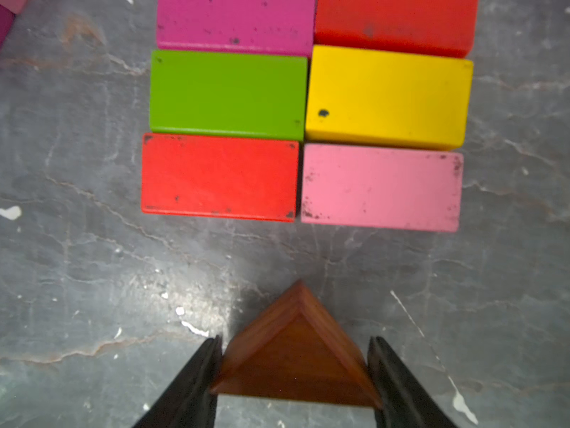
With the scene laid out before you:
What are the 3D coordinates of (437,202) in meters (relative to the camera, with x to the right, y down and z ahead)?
(0.057, -0.004, 0.088)

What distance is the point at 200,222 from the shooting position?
0.11 m

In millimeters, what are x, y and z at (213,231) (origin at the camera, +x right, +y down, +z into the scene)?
(-32, 7, 108)

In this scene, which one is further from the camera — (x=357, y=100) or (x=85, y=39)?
(x=85, y=39)

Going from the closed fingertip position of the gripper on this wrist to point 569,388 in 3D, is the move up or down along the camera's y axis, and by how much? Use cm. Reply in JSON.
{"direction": "down", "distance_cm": 2.2}

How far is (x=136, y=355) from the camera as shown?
0.11 metres

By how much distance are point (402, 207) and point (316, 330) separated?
5.2cm

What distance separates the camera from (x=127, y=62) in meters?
0.11

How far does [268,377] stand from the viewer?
0.08 meters

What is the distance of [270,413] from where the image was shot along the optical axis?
10.9 centimetres

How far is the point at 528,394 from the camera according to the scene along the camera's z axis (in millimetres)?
102

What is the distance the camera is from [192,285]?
11.0cm

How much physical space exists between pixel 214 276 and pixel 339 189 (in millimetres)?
65

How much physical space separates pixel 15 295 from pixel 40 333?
2.0cm

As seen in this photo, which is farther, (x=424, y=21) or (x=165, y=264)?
(x=165, y=264)

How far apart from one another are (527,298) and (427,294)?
4.4 cm

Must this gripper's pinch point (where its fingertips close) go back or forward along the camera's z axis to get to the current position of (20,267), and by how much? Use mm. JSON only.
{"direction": "forward", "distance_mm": 19}

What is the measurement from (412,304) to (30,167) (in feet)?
0.59

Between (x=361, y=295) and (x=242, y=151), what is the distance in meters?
0.08

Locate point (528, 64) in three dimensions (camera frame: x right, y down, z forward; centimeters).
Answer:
(10.5, -6.0, 9.8)

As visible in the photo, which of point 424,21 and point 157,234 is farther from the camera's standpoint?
point 157,234

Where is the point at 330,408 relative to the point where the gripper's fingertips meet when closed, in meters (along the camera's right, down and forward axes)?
(0.016, 0.031, 0.012)

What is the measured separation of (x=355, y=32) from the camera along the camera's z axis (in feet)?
0.29

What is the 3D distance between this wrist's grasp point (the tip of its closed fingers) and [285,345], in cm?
2.2

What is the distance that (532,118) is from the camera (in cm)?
9.9
